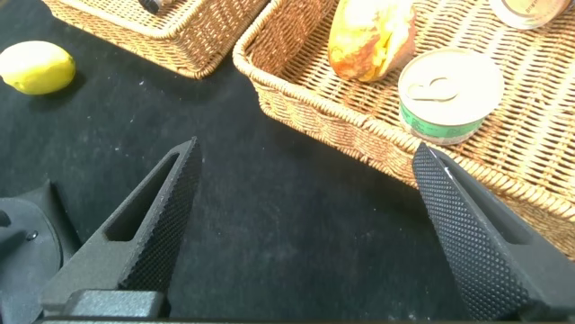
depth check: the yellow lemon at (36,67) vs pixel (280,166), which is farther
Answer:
yellow lemon at (36,67)
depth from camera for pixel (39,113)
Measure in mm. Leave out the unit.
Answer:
401
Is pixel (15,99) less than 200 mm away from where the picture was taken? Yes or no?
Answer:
no
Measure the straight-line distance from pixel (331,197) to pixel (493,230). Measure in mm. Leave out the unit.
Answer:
163
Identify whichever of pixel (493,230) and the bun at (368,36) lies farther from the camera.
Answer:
bun at (368,36)
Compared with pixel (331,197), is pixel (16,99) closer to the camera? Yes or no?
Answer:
no
